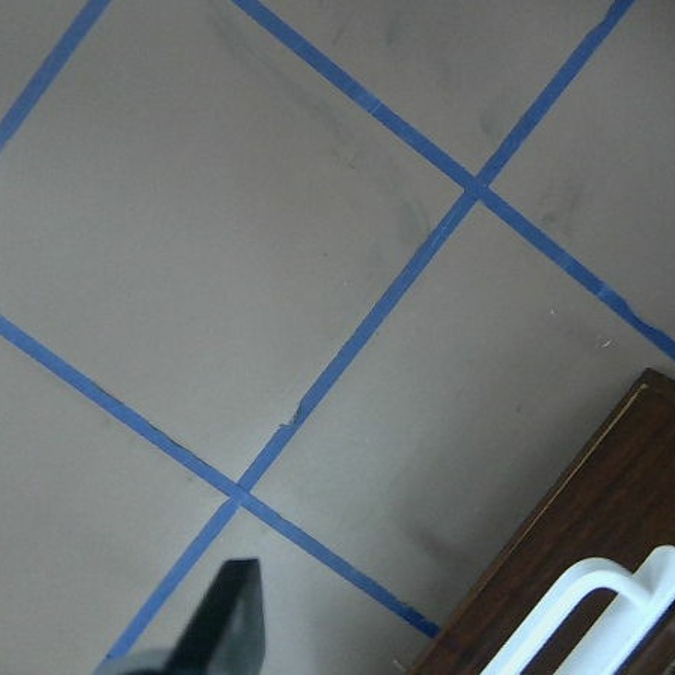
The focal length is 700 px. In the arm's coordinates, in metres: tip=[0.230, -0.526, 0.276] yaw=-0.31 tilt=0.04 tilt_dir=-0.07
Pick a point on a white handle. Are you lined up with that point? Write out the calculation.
White handle: pixel (647, 592)
Spot straight below the gripper: (421, 369)
Offset right in the image ≈ 0.086 m
Offset up in the image ≈ -0.069 m
Image right, in the arm's axes = (cos(yaw), sin(yaw)) = (cos(-0.31), sin(-0.31)) = (0.952, -0.305)
Image up, in the arm's axes = (-sin(yaw), cos(yaw)) = (0.305, 0.952)
Move = offset right × image right + offset up × image up = 0.086 × (0.952, -0.305) + (-0.069) × (0.305, 0.952) = (0.061, -0.092) m
New position = tip + move = (0.230, -0.526) + (0.061, -0.092) = (0.291, -0.618) m
Distance to move = √(0.061² + (-0.092)²) = 0.110 m
Lined up (within 0.02 m)? 0.110 ≥ 0.02, so no
